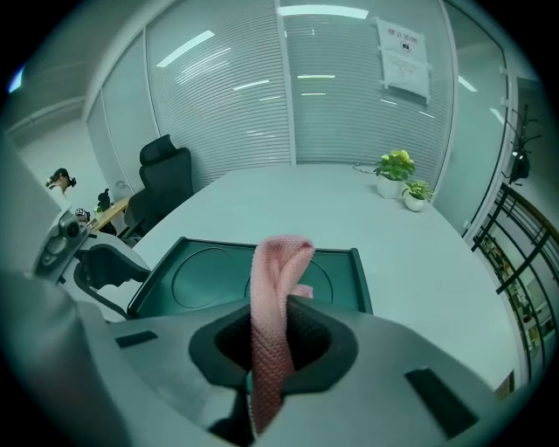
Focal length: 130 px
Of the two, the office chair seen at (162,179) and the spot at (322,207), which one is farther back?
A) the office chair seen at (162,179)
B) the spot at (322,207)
A)

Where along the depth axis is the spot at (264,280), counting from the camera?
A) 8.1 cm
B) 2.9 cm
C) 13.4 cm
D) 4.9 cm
A)

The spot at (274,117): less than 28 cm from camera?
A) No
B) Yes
A)

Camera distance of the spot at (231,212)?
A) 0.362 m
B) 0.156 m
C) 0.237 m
A)

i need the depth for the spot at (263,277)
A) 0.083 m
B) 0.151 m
A)

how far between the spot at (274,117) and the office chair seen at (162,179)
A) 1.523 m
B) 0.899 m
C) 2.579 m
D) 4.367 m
B)

